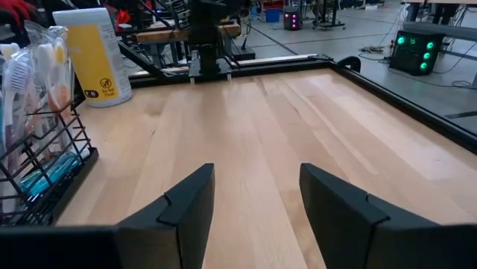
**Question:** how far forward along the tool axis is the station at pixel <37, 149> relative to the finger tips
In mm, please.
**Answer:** 174

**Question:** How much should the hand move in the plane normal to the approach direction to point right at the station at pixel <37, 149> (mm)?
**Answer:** left by 259, down by 69

